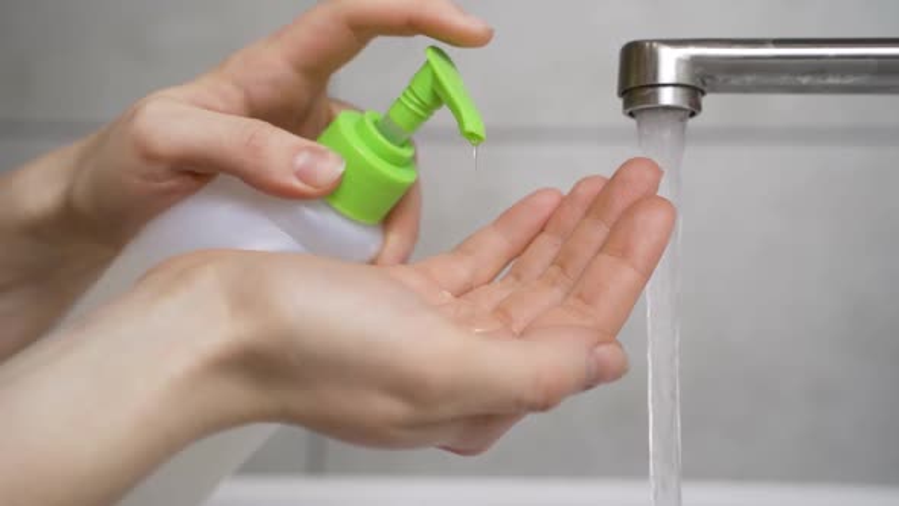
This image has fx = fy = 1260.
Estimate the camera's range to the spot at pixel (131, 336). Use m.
It's 0.354 metres away.
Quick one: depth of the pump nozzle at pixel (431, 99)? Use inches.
Around 15.6 inches.
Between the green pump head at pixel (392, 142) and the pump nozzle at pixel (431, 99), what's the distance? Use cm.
Somewhere around 2.0 centimetres.
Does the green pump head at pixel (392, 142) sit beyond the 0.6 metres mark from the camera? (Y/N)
N
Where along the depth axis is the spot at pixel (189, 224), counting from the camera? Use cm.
Its depth is about 41.4 centimetres.
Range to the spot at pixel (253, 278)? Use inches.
Around 14.0 inches.
